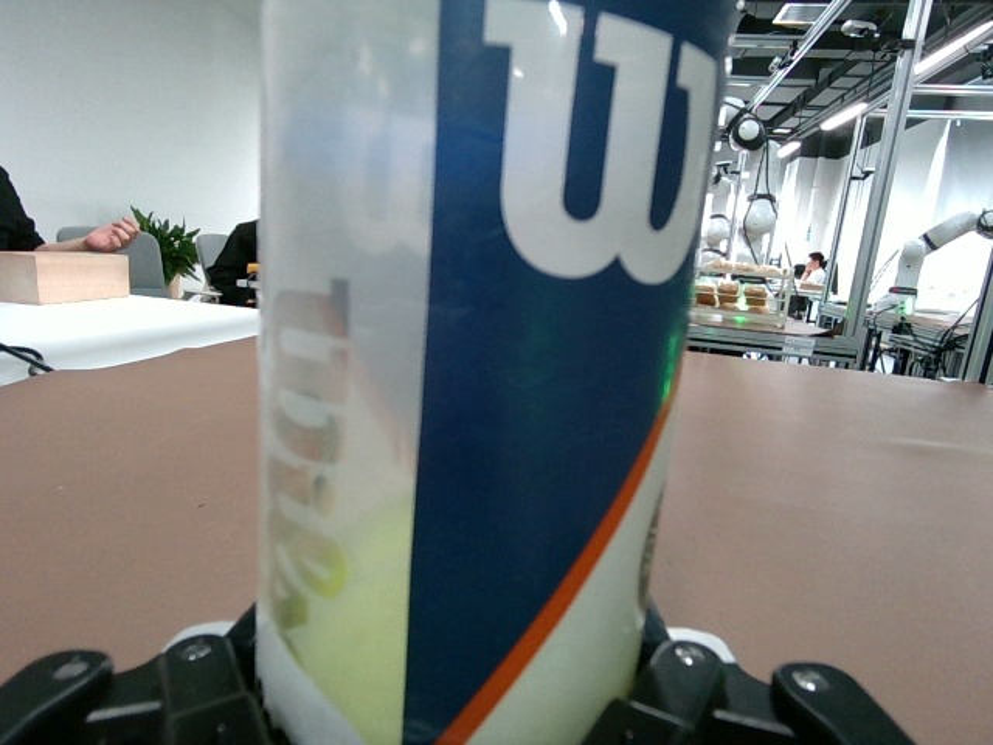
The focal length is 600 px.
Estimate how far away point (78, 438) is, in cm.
45.3
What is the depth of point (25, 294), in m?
1.146
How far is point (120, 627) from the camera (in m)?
0.246
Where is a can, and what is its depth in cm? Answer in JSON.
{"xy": [484, 166], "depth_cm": 6.8}
